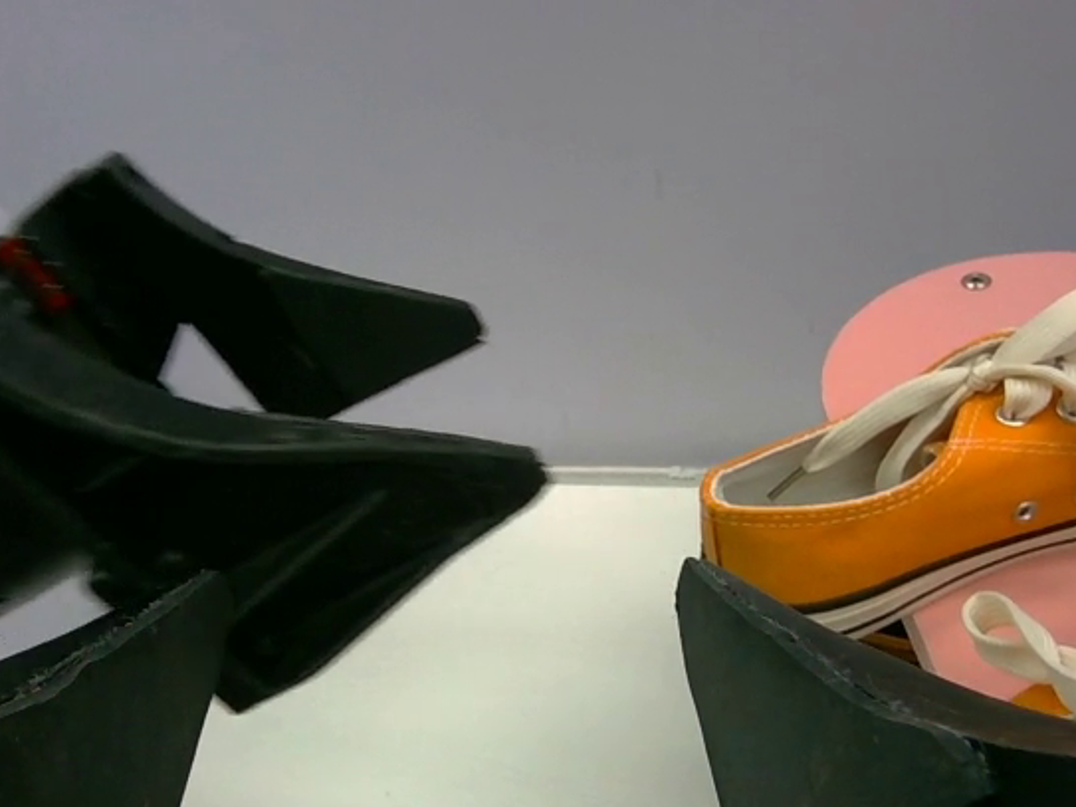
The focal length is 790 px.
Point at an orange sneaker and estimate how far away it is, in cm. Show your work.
Position in the image: (969, 470)
Opposite edges: (892, 391), (981, 571)
Size in the image = √((981 − 892)² + (571 − 391)²) = 201 px
Physical size ≈ 6.6 cm
Distance = focal length × physical size ÷ size in the image = 790 × 6.6 ÷ 201 = 25.9 cm
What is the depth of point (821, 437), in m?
0.271
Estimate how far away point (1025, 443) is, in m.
0.240
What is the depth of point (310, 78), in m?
0.598
